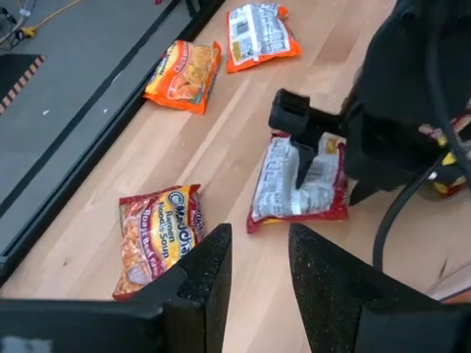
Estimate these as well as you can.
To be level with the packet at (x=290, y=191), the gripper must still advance 217 mm.
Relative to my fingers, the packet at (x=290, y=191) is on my right.
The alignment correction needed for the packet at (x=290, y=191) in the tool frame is 54 mm to the right and 72 mm down.
